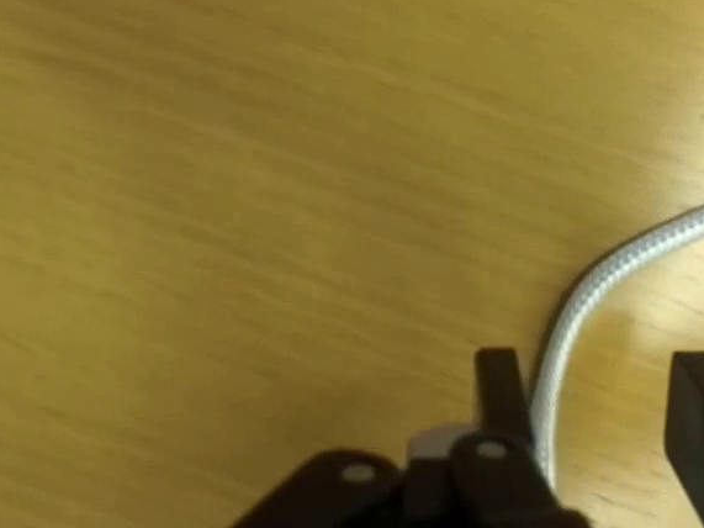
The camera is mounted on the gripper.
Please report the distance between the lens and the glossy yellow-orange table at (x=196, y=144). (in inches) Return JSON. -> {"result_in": 8.7}
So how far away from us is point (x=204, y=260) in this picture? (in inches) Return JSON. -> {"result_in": 8.7}
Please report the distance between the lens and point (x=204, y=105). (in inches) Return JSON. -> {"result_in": 8.7}
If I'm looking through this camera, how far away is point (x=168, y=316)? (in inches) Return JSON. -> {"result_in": 8.8}
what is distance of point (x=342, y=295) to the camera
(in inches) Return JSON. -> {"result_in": 8.5}
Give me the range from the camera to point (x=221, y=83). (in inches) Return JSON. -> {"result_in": 8.6}
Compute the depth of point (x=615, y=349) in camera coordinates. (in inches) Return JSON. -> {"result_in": 8.1}
